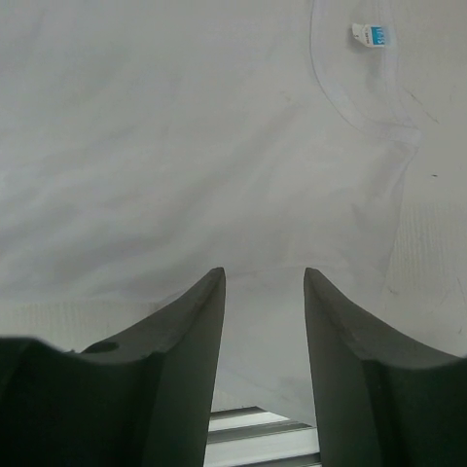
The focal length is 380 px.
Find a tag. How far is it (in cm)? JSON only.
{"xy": [371, 34], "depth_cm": 33.1}
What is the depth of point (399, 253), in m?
0.330
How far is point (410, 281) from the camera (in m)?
0.330
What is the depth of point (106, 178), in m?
0.292
